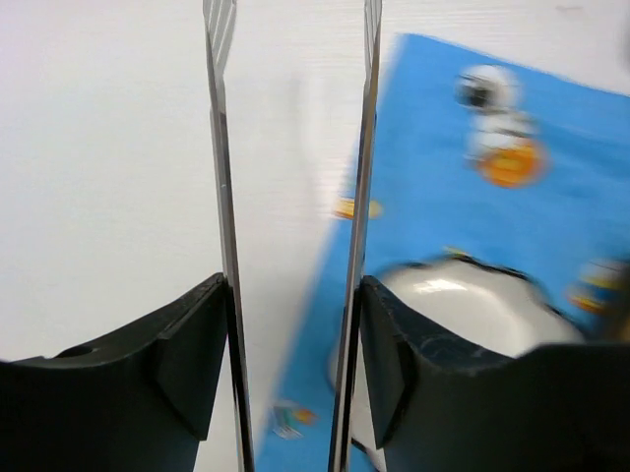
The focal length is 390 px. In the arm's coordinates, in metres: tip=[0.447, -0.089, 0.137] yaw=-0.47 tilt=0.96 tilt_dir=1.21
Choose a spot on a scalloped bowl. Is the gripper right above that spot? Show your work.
Scalloped bowl: pixel (463, 306)
Going straight down, the gripper lands at: (328, 275)
Error right in the image ≈ 0.089 m
Error up in the image ≈ -0.020 m
Image right, in the arm's axes = (cos(yaw), sin(yaw)) = (cos(-0.47), sin(-0.47)) = (0.892, -0.453)
Image up, in the arm's axes = (-sin(yaw), cos(yaw)) = (0.453, 0.892)
Move = error right · image right + error up · image up = 0.089 · (0.892, -0.453) + (-0.020) · (0.453, 0.892) = (0.070, -0.058) m
New position = tip + move = (0.447, -0.089) + (0.070, -0.058) = (0.517, -0.147) m
Length of the move = √(0.070² + (-0.058)²) = 0.091 m
Lined up (within 0.02 m)? 0.091 ≥ 0.02, so no
